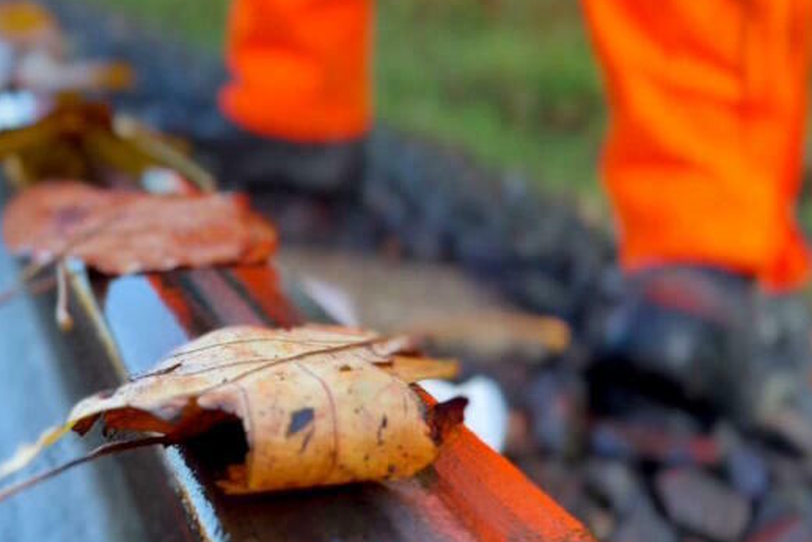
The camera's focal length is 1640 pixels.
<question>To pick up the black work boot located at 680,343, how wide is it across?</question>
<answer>I'd say 10.5 centimeters.</answer>
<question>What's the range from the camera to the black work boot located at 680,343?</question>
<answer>The camera is 110.9 centimeters from the black work boot located at 680,343.</answer>
